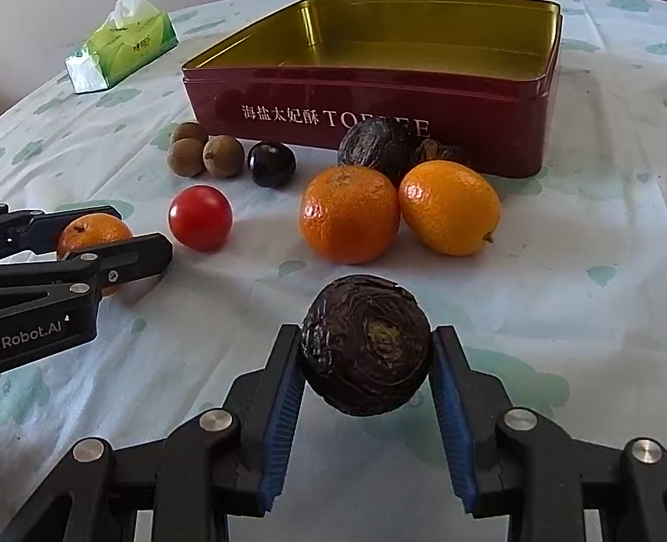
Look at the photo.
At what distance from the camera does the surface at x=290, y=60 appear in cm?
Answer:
36.4 centimeters
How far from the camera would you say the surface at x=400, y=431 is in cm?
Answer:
12.8 centimeters
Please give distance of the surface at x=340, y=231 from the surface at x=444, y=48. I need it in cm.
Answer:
25.4 centimeters
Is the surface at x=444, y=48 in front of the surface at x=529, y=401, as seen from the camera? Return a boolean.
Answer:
false
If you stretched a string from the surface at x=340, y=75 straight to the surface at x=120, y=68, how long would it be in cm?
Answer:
39.7 centimeters
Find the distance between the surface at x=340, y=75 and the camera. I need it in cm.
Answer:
20.6 centimeters
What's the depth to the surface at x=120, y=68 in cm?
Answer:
45.3 centimeters
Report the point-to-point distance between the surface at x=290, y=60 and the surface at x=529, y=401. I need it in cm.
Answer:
35.1 centimeters
